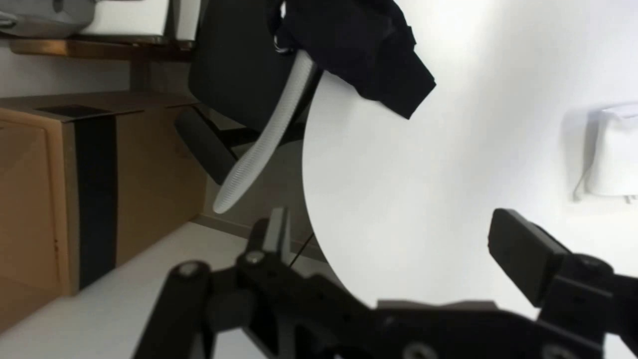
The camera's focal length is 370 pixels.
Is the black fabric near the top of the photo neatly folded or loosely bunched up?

It is loosely bunched up at the edge of the table.

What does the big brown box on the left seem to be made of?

Cardboard

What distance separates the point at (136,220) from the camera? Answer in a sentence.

I'd estimate 1.338m.

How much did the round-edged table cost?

The photo can't show what the table cost.

